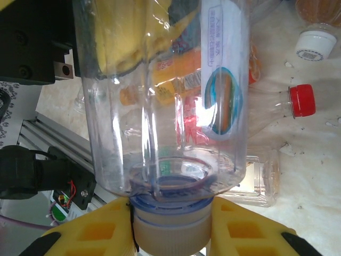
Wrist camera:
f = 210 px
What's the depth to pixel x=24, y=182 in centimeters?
35.3 cm
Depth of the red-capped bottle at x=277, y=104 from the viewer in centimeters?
24.0 cm
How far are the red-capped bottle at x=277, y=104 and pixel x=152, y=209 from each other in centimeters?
22.1 cm
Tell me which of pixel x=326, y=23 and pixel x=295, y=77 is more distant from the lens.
pixel x=295, y=77
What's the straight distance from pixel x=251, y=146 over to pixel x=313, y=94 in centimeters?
8.8 cm
